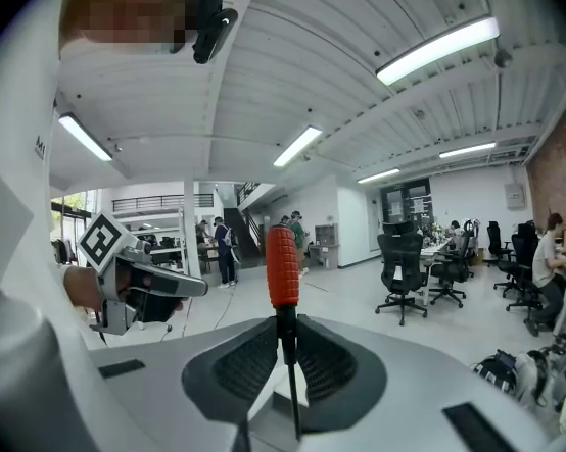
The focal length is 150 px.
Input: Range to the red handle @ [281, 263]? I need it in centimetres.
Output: 11.0 cm from the camera.
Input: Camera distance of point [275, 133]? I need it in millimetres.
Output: Looks like 2395 mm.
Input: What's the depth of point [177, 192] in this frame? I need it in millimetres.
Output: About 6370 mm from the camera.
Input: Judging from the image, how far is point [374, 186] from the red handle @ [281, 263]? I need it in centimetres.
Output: Best guess: 574.4 cm.
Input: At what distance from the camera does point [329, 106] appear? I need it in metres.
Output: It's 1.824 m away.
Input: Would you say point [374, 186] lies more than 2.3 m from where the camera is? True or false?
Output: true
